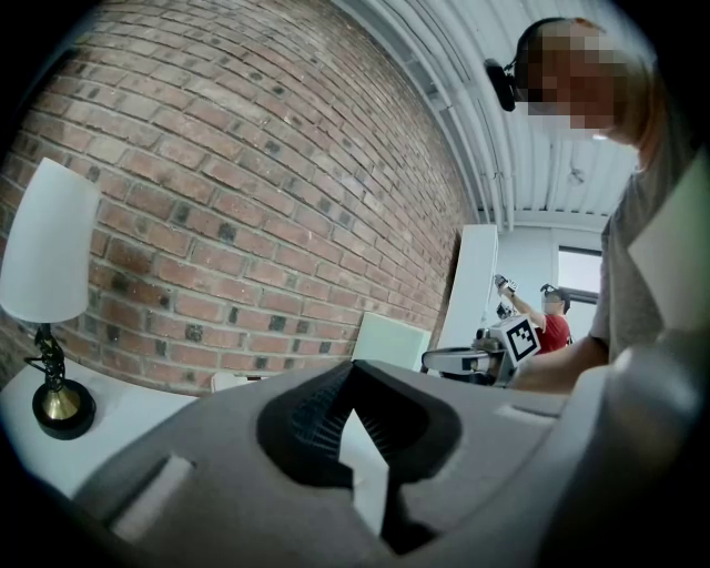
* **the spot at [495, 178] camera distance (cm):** 116
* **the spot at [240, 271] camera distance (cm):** 34
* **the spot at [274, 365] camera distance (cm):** 42
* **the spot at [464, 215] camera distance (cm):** 140
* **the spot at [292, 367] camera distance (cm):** 46
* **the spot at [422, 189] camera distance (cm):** 80
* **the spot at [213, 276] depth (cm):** 30
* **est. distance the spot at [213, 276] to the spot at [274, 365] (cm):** 29
